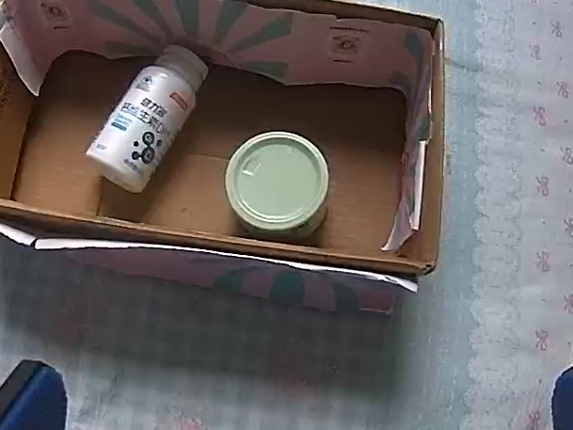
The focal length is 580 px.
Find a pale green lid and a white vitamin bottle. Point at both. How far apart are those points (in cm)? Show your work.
Pale green lid: pixel (275, 174), depth ≈ 37.9 cm
White vitamin bottle: pixel (139, 132), depth ≈ 37.9 cm
Offset across the image ≈ 9.7 cm
Depth offset = 37.9 - 37.9 = 0.0 cm
Total distance = sqrt(offset across the image^2 + depth offset^2) = sqrt(9.7^2 + 0.0^2) = 9.7 cm
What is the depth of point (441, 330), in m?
0.391
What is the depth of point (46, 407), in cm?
10.6
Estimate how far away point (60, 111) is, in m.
0.424
